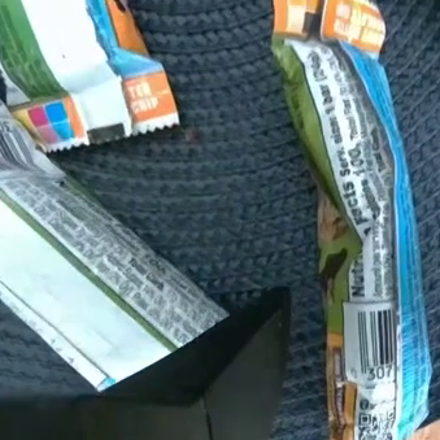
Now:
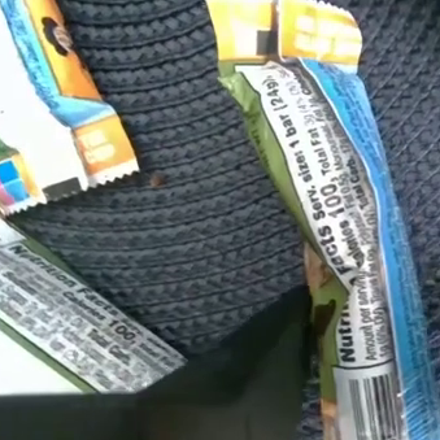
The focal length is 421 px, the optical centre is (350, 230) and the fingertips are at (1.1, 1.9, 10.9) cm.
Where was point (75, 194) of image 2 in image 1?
[117, 139]
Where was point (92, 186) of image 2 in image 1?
[134, 133]
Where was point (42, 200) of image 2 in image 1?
[85, 141]
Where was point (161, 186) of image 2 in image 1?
[194, 141]
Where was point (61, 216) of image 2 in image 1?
[98, 159]
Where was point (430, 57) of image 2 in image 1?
out of view
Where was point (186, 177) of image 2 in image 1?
[217, 135]
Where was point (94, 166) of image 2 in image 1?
[138, 115]
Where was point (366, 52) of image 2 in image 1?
[387, 44]
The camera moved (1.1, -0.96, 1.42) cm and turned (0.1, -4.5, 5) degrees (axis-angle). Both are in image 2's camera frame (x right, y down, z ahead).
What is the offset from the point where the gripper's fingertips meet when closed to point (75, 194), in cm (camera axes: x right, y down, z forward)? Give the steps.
In image 1: (117, 139)
Lens distortion: small
Without the rotation = (117, 139) rotated by (-0.1, 4.5, -5) degrees = (152, 162)
Parallax in x = 152 - 75 = 77 px
Pixels from centre = 152 - 350 = -198 px
Depth = (focal length · move right - pixels from centre · move ahead) / parallax = (421 · 1.1 - (-198) · 1.42) / 77 = (463.1 - (-281.16)) / 77 = 744.26 / 77 = 9.7 cm
Right of the camera = (x - centre x) · depth / focal length = (75 - 350) · 9.7 / 421 = -6.3 cm
Down from the camera = (y - centre y) · depth / focal length = (194 - 230) · 9.7 / 421 = -0.8 cm
Offset = (right, down, depth) - fingertips = (-6.3, -0.8, 9.7) - (1.1, 1.9, 10.9) = (-7.4, -2.7, -1.2) cm
Between the fingers? no
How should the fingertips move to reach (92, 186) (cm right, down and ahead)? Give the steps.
In image 1: (134, 133)
Lens distortion: small
Without the rotation = (134, 133) rotated by (-0.1, 4.5, -5) degrees = (167, 154)
Parallax in x = 167 - 92 = 75 px
Pixels from centre = 167 - 350 = -183 px
Depth = (focal length · move right - pixels from centre · move ahead) / parallax = (421 · 1.1 - (-183) · 1.42) / 75 = (463.1 - (-259.86)) / 75 = 722.96 / 75 = 9.6 cm
Right of the camera = (x - centre x) · depth / focal length = (92 - 350) · 9.6 / 421 = -5.9 cm
Down from the camera = (y - centre y) · depth / focal length = (186 - 230) · 9.6 / 421 = -1.0 cm
Offset = (right, down, depth) - fingertips = (-5.9, -1.0, 9.6) - (1.1, 1.9, 10.9) = (-7.0, -2.9, -1.3) cm
Between the fingers? no
